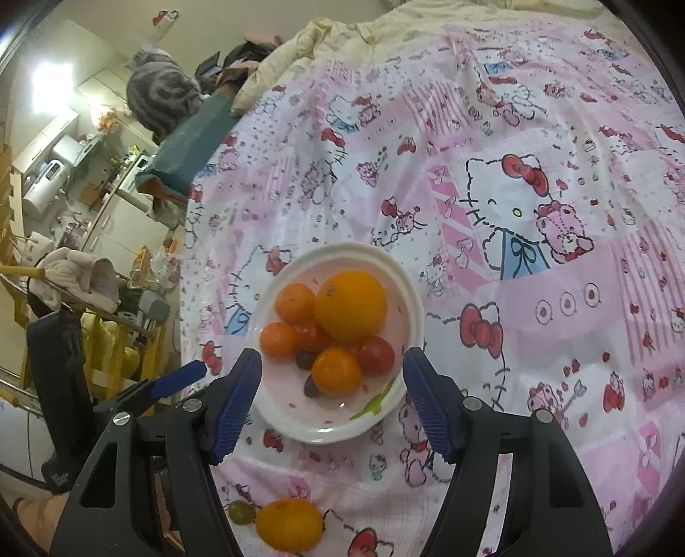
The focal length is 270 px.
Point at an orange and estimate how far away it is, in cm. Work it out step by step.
Pixel: (350, 300)
Endpoints: (316, 318), (385, 294)
Apparent size = sqrt((385 - 316)^2 + (318 - 294)^2) = 73 px
Physical size: about 6.2 cm
Depth = focal length * physical size / apparent size = 270 * 6.2 / 73 = 22.9 cm
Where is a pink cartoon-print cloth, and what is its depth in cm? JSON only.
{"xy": [522, 177], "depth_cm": 18.1}
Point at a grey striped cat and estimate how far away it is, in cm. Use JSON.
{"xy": [162, 95], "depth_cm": 40.9}
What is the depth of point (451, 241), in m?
0.21
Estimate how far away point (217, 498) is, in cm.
4.3
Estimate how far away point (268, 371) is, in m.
0.27
